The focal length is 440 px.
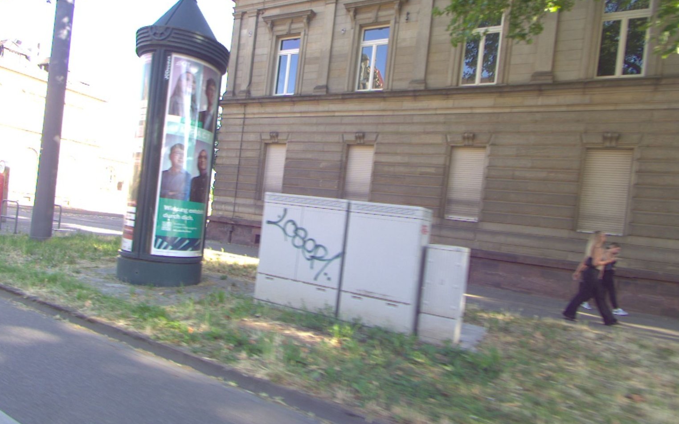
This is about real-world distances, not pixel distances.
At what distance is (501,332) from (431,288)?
168 cm

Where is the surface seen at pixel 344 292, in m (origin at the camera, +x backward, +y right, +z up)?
(-6.04, 0.05, -1.07)

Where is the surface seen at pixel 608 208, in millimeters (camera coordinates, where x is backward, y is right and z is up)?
(-11715, 6855, 65)

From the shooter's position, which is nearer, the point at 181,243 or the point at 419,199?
the point at 181,243

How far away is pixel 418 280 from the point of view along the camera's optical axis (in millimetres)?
5783

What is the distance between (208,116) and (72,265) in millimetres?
4000

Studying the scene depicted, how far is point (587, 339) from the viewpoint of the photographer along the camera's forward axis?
6.96m

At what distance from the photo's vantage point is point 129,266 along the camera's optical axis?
7.37m

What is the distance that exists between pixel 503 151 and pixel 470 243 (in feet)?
8.63

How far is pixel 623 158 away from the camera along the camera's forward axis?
11669mm

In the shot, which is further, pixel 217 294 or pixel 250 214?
pixel 250 214

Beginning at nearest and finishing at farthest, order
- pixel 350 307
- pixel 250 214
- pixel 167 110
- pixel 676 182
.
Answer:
1. pixel 350 307
2. pixel 167 110
3. pixel 676 182
4. pixel 250 214

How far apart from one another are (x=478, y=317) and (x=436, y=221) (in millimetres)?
5847

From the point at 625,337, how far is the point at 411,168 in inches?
303

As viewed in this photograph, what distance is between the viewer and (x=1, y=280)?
6.25 metres

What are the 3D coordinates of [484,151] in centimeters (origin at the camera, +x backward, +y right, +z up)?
(-1320, 421, 170)

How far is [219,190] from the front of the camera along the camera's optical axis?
17240 millimetres

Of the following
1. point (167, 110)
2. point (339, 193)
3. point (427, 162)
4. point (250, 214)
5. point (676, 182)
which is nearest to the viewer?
point (167, 110)

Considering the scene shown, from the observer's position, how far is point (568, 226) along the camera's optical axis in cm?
1181

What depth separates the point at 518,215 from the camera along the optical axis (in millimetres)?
12397

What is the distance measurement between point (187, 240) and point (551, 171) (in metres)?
9.53

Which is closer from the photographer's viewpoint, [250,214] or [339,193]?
[339,193]

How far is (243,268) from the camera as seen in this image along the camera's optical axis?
1042cm
